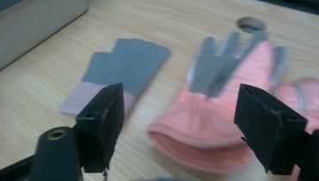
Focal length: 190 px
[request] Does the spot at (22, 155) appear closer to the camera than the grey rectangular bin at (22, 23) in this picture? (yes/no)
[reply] yes
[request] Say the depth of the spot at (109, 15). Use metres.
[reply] Approximately 0.367 m.
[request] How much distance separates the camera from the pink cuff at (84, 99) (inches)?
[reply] It's about 9.9 in away.
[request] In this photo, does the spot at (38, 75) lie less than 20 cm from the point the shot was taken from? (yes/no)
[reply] no
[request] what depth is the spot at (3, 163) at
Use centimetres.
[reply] That's 20.8 cm.
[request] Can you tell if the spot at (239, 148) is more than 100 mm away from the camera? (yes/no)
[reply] yes
